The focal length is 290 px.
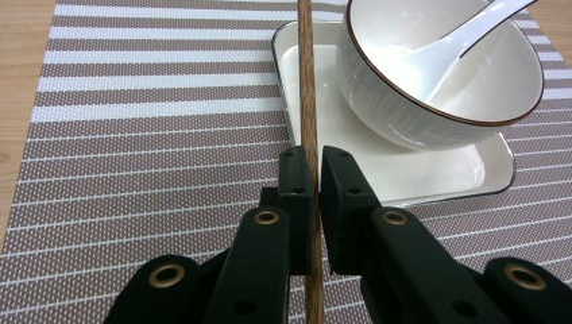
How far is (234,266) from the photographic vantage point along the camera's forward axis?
58 millimetres

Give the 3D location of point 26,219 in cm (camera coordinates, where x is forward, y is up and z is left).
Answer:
(14.6, -2.9, 13.0)

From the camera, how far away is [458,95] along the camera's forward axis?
8.05 inches

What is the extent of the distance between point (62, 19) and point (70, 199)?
0.449 feet

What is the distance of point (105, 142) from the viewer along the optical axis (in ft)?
0.558

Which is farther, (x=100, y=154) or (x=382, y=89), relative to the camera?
(x=100, y=154)

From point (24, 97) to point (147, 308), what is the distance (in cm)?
19.2

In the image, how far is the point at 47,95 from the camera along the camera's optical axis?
0.177m

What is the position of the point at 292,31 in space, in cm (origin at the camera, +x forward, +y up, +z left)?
(21.7, 9.7, -0.6)

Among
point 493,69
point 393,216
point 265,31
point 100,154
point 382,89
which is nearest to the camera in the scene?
point 393,216

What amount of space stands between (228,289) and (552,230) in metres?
0.242

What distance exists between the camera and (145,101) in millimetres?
186

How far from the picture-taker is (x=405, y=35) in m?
0.201

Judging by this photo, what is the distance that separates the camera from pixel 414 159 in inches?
7.82

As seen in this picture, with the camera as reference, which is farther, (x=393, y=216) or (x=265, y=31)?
(x=265, y=31)

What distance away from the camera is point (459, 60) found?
18.2 centimetres

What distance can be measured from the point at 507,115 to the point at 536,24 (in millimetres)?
236

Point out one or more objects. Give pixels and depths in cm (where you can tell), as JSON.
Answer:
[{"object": "white spoon", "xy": [466, 37], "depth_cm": 18.0}, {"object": "striped placemat", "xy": [135, 135], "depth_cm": 17.5}, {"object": "square white plate", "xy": [412, 178], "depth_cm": 19.2}, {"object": "thin brown wooden stick", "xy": [306, 81]}, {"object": "white bowl", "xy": [448, 84], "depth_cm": 20.3}]
